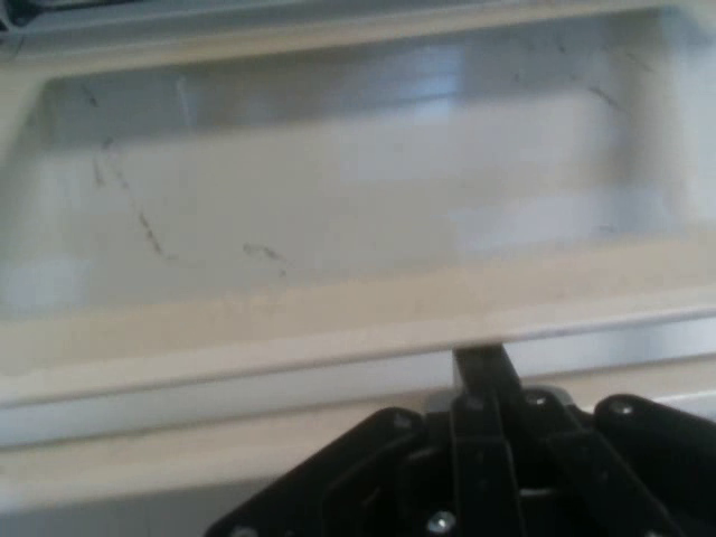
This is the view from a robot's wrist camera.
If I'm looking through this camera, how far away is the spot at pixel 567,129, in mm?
380

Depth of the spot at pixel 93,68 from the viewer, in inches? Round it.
15

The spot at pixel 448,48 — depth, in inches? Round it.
16

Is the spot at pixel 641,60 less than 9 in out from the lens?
no

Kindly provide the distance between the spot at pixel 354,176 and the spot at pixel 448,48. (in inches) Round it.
4

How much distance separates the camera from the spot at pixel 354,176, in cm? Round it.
37

